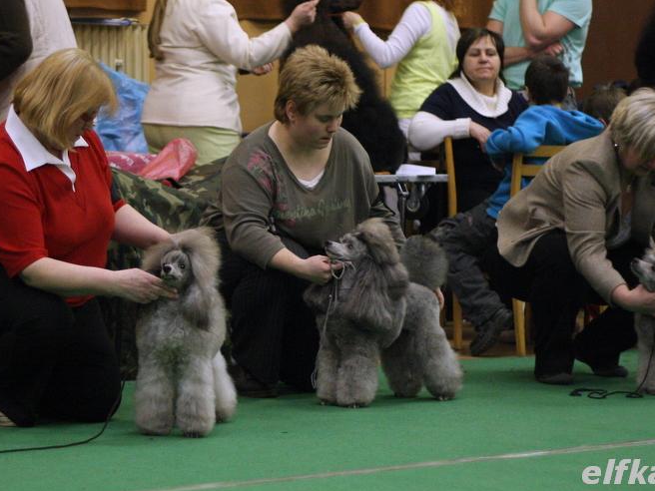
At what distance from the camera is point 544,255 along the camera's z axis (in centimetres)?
784

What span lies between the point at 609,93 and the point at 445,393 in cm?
325

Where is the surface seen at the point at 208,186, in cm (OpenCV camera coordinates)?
(-45, -22, 836)

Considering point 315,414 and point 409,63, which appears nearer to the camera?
point 315,414

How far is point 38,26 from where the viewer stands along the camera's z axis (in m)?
8.53

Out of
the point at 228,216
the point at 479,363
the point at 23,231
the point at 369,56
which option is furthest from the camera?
the point at 369,56

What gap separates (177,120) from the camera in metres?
9.34

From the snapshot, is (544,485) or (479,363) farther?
(479,363)

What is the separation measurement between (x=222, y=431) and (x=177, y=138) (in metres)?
3.30

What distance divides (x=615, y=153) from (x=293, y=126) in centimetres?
114

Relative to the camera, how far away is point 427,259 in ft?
23.4

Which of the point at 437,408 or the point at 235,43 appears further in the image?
the point at 235,43

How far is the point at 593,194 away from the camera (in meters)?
7.51

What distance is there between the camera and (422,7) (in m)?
11.1

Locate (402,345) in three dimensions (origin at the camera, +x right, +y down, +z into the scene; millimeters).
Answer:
(246, 327, 7243)

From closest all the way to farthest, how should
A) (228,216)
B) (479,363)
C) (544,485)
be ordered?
(544,485) < (228,216) < (479,363)

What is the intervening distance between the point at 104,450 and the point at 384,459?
75 cm

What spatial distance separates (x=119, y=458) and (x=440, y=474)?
852 millimetres

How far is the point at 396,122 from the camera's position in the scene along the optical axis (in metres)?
9.98

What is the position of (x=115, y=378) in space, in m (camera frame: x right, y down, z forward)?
(-0.63, 0.39, 6.56)

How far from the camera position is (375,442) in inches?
232

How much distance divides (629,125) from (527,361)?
204 centimetres

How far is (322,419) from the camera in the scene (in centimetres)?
658
